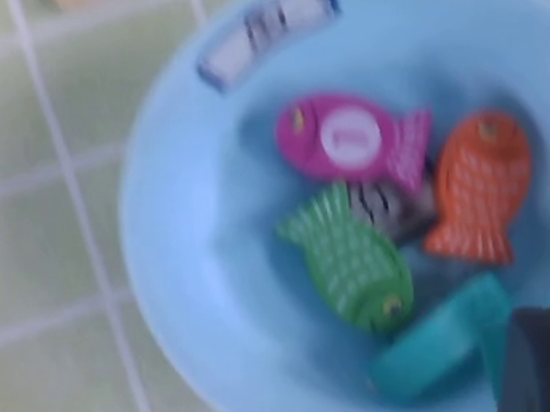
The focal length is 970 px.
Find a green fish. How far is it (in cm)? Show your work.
Location: (351, 262)
Edge pixels: (306, 202), (400, 326)
Size in the image = √((400 − 306)² + (326 − 202)²) = 156 px
Physical size ≈ 3.9 cm
Distance from the camera = focal length × physical size ÷ size in the image = 970 × 3.9 ÷ 156 = 24.2 cm
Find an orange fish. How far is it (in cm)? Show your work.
Location: (480, 186)
Edge pixels: (469, 260), (494, 111)
Size in the image = √((494 − 469)² + (260 − 111)²) = 151 px
Physical size ≈ 3.9 cm
Distance from the camera = focal length × physical size ÷ size in the image = 970 × 3.9 ÷ 151 = 25.1 cm
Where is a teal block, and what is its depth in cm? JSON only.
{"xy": [440, 339], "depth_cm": 23.1}
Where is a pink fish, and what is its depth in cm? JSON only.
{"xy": [351, 138], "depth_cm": 24.7}
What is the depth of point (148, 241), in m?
0.222
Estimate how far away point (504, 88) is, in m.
0.252
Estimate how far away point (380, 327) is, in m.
0.240
